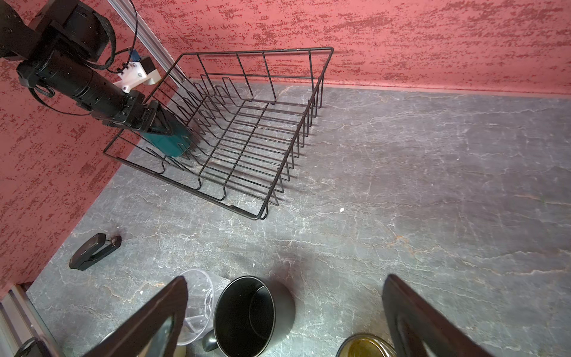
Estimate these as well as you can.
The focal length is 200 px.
Along the gripper's pointing direction, the dish rack at x=321, y=76 lies ahead of the fingertips by 354 mm.
The horizontal offset in the image from the tool tip to the dish rack at x=321, y=76 is 71 mm right.
Distance from the fingertips to the black mug at x=246, y=312: 272 mm.
In the wrist camera frame, the gripper points at the dish rack at x=321, y=76 by going up.
